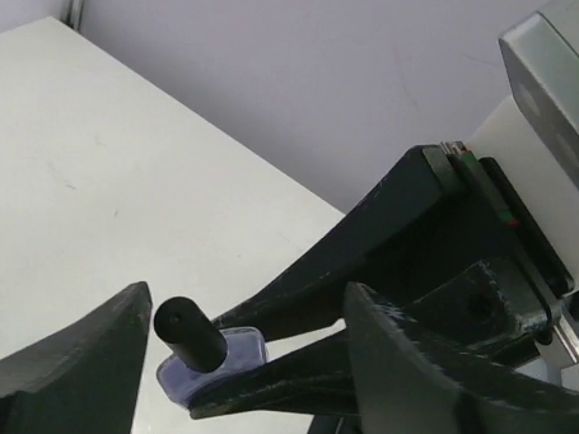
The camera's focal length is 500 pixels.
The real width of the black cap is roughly 1.4 centimetres.
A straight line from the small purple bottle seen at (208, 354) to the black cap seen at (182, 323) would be 2.1 centimetres long.
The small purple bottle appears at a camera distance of 16.1 centimetres.
